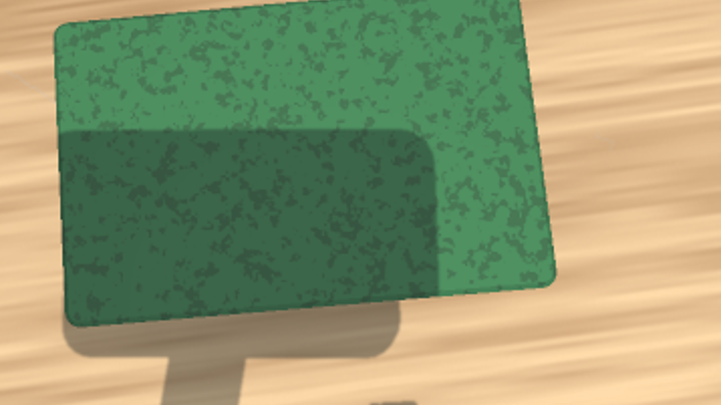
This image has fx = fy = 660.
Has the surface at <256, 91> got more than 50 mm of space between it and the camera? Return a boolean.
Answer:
True
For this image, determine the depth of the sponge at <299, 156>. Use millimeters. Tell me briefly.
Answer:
The sponge at <299, 156> is at a depth of 116 mm.
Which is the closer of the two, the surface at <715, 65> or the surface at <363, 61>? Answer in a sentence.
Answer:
Depth-wise, of the surface at <715, 65> and the surface at <363, 61>, the nearer is the surface at <363, 61>.
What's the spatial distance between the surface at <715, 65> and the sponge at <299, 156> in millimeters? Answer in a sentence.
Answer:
In the real scene, the surface at <715, 65> and the sponge at <299, 156> are separated by 102 mm, point to point.
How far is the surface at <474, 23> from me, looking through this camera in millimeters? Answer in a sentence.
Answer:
The surface at <474, 23> appears at a camera distance of 122 mm.
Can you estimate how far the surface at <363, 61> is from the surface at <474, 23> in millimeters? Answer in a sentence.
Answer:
The real-world distance between the surface at <474, 23> and the surface at <363, 61> is approximately 21 mm.
